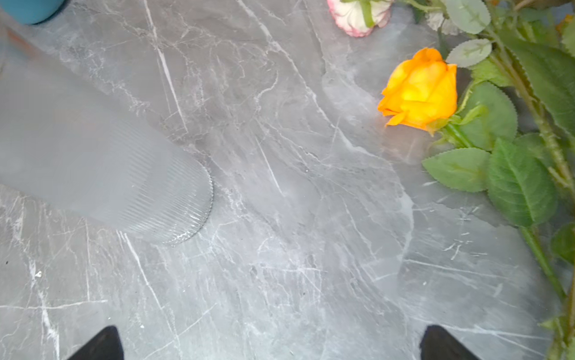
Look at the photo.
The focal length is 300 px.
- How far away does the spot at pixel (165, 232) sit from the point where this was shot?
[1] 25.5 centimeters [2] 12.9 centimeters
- [1] 25.5 centimeters
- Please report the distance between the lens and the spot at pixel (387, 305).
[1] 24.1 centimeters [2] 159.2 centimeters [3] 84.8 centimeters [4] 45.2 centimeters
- [1] 24.1 centimeters
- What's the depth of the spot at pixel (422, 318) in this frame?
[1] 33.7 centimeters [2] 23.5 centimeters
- [2] 23.5 centimeters
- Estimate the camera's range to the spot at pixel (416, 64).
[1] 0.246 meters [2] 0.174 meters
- [1] 0.246 meters
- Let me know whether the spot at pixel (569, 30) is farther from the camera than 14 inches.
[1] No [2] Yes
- [1] No
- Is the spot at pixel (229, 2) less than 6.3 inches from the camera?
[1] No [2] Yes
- [1] No
